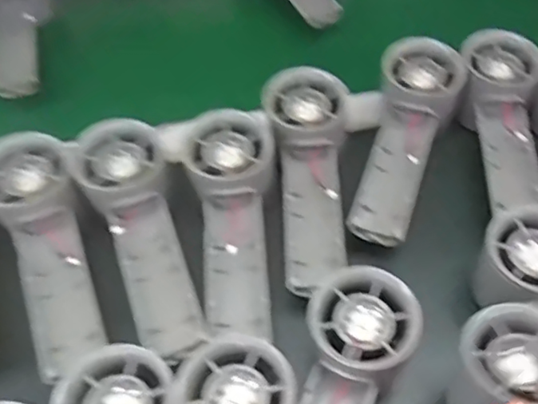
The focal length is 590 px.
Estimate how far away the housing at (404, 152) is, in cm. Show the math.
Edges: (435, 39), (359, 238)
Real span ≈ 15.1 cm
Apparent span = √((435 − 359)² + (238 − 39)²) = 213 px
Depth = focal length × real span ÷ apparent span = 590 × 15.1 ÷ 213 = 41.8 cm
